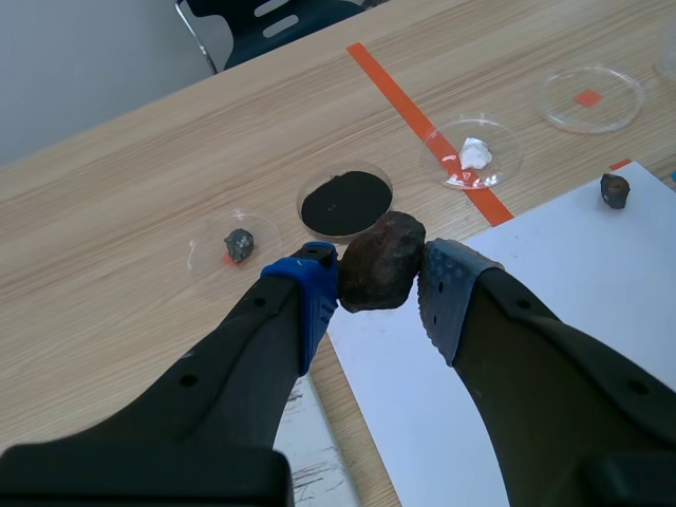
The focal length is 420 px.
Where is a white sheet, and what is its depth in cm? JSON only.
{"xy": [599, 263], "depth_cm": 30.7}
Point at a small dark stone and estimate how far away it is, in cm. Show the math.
Position in the image: (378, 268)
Opposite edges: (361, 309), (402, 213)
Size in pixels = √((402 - 361)² + (309 - 213)²) = 104 px
Actual size ≈ 3.7 cm
Depth = focal length × actual size / size in pixels = 420 × 3.7 / 104 = 14.9 cm
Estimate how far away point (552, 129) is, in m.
0.386
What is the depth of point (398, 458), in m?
0.263
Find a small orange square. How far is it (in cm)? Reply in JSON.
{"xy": [589, 97], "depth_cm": 39.8}
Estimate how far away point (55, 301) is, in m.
0.392
